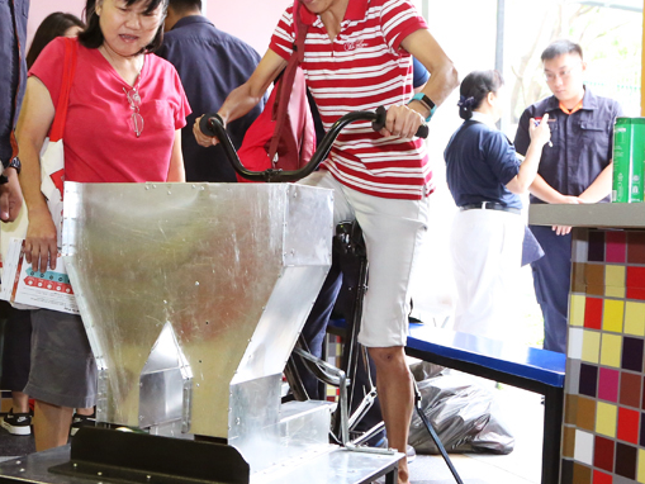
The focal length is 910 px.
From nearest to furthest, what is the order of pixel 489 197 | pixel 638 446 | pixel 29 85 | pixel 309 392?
pixel 638 446 < pixel 29 85 < pixel 309 392 < pixel 489 197

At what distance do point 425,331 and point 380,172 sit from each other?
1001mm

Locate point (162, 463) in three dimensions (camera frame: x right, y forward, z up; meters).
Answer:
(-0.25, 1.41, -0.34)

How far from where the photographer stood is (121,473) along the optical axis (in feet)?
4.75

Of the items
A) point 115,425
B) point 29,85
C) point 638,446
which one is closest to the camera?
point 638,446

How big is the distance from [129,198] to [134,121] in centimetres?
75

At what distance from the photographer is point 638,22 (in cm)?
823

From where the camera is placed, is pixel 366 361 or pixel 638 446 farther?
pixel 366 361

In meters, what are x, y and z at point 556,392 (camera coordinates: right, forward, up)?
(0.58, 2.30, -0.37)

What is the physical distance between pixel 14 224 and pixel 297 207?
107 cm

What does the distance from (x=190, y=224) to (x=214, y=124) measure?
0.35m

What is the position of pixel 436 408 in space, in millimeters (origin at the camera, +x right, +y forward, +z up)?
(399, 3252, -583)

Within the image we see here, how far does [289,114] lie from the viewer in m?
2.36

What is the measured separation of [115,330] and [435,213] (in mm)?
4456

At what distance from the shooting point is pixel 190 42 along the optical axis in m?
2.76

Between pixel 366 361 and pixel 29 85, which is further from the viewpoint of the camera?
pixel 366 361

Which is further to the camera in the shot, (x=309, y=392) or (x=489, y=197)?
(x=489, y=197)

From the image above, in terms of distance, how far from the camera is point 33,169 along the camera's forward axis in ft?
6.76

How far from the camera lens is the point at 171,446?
140 centimetres

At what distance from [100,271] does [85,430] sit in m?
0.26

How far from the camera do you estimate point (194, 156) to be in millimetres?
2837

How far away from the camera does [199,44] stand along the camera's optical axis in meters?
2.77

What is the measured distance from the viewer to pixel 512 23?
31.2 ft
